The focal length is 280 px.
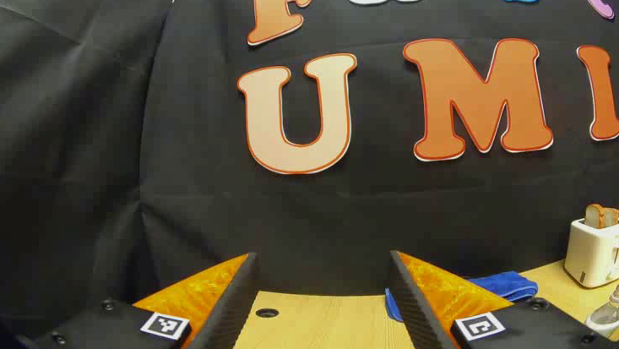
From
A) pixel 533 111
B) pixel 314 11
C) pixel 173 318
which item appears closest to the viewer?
pixel 173 318

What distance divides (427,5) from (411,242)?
0.672m

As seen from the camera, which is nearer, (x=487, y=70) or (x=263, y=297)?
(x=487, y=70)

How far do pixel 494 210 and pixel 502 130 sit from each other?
20.4 cm

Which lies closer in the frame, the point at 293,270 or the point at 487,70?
the point at 487,70

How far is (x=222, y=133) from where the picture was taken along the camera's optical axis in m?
0.656

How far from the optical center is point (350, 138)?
0.586 m

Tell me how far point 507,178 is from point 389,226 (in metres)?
0.296

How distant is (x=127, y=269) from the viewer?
1.894ft

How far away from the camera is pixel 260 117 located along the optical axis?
63.7 cm

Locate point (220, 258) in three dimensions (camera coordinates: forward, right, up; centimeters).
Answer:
(69.1, -24.4, -26.8)

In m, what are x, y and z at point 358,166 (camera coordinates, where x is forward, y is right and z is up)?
(0.587, 0.108, 0.020)

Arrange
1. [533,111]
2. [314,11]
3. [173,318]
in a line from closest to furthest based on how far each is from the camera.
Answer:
[173,318]
[533,111]
[314,11]

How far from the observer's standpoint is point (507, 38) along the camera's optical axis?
0.442 meters

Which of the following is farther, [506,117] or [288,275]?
[288,275]

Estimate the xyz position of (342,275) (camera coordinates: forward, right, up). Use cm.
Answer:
(63.2, 7.8, -29.1)

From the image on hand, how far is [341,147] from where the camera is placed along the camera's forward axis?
59.3 centimetres

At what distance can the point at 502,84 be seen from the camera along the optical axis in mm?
454

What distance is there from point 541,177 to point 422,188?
0.291 meters

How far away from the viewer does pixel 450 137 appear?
0.514m

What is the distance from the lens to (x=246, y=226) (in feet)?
2.210

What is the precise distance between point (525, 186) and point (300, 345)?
1.958 feet

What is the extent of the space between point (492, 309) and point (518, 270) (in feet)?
2.129
